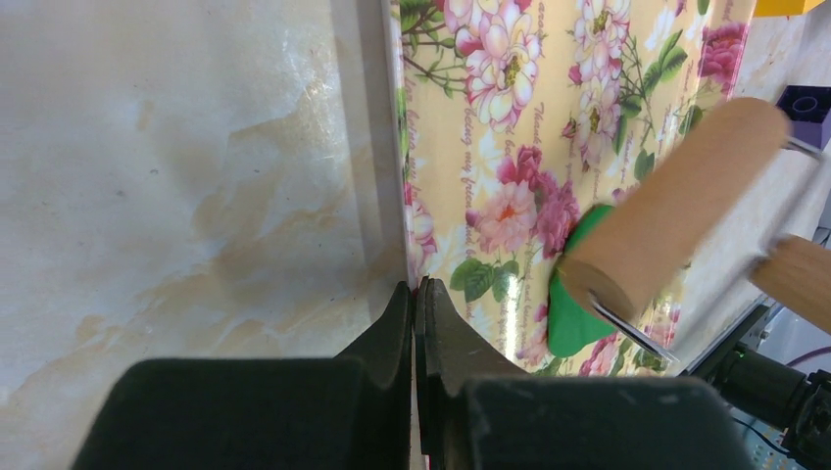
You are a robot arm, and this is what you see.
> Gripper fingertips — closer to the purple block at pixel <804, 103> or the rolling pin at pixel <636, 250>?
The rolling pin
